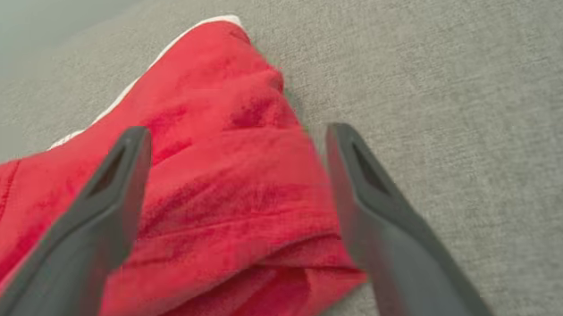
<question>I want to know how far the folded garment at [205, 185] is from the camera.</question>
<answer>The camera is 13.9 cm from the folded garment at [205, 185].</answer>
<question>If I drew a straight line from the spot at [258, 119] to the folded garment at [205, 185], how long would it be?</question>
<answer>Around 4.8 cm.</answer>
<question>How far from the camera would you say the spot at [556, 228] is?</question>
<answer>Looks like 14.9 cm.</answer>
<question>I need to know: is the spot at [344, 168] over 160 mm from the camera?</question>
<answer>no</answer>
